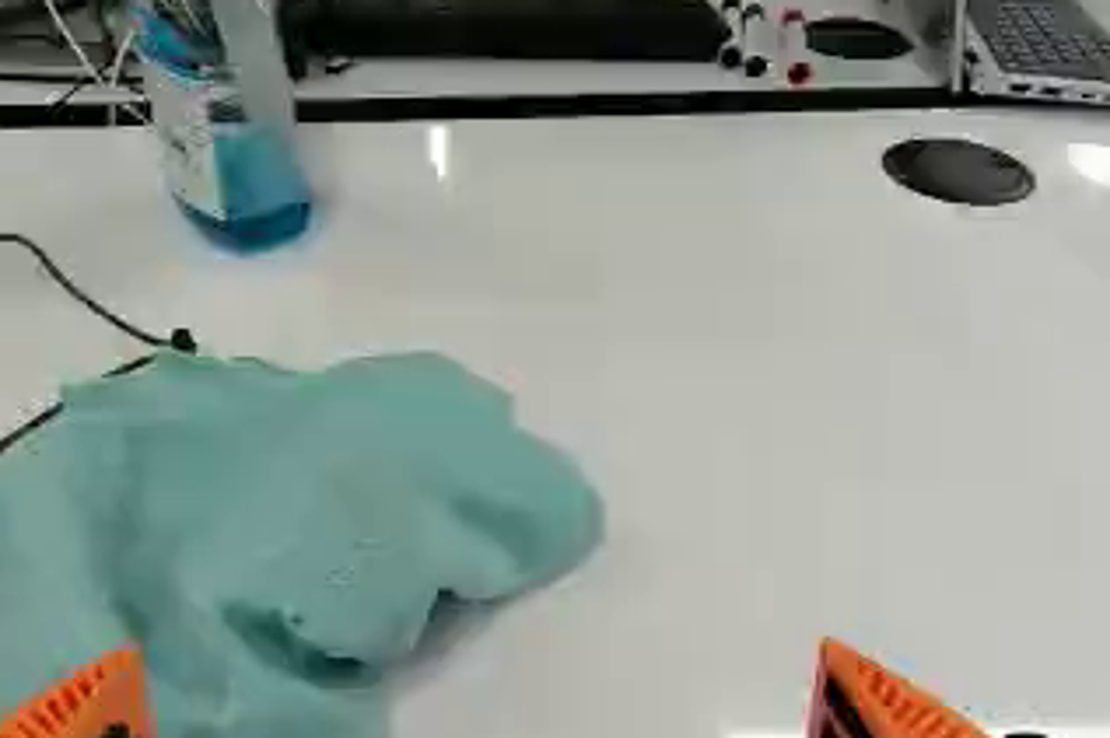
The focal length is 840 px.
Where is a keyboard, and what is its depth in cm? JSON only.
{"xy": [509, 22], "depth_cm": 63.8}
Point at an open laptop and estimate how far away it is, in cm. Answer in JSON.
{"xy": [1055, 29], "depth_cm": 65.6}
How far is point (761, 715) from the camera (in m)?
0.263
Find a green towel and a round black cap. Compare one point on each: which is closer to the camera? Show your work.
Green towel: pixel (250, 582), depth ~ 23.9 cm
Round black cap: pixel (961, 176), depth ~ 52.3 cm
Depths: 23.9 < 52.3
Closer: green towel
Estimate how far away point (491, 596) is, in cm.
28.4
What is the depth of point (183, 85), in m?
0.400
